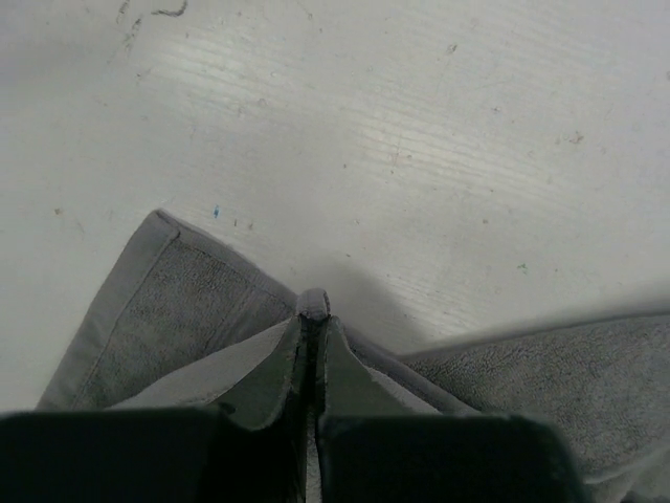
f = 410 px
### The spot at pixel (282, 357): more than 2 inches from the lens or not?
yes

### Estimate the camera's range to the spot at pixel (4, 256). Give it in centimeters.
20.4 centimeters

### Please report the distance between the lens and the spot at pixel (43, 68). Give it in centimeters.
18.3 centimeters

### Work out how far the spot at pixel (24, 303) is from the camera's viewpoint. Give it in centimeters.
21.0 centimeters

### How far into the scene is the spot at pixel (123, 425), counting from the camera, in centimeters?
3.3 centimeters

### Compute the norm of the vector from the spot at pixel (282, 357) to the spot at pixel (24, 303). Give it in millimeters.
186 millimeters

